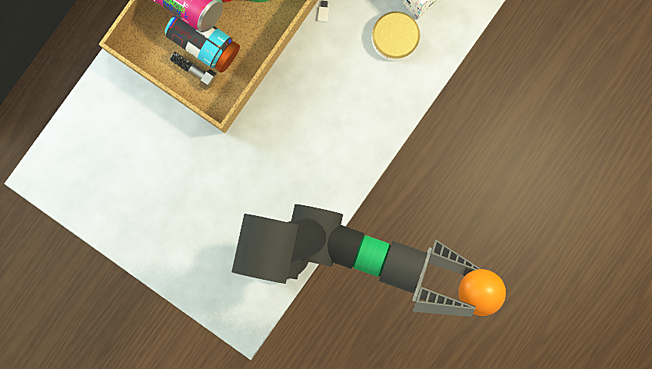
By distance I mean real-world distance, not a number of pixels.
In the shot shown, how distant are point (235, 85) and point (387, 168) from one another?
882 millimetres

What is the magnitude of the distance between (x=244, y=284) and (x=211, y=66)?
1.278 ft

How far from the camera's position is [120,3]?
2984mm

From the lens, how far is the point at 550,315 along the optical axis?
2937 mm

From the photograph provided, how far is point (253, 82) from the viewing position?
2075 mm

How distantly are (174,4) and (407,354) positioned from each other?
1.234 meters

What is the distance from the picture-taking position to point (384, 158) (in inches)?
84.34

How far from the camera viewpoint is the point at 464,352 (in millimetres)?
2932

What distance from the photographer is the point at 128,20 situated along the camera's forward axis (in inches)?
83.73

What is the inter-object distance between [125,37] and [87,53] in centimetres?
85.8

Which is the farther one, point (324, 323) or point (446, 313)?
point (324, 323)

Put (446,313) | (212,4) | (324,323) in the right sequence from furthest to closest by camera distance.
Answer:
1. (324,323)
2. (212,4)
3. (446,313)

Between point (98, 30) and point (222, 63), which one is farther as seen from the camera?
point (98, 30)

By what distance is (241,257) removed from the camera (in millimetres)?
1570

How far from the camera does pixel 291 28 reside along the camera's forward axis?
208.3 cm

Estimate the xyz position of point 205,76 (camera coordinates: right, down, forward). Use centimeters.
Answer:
(-21.3, -19.1, 211.6)

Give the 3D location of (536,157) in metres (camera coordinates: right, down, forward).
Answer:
(0.520, -0.066, 2.961)
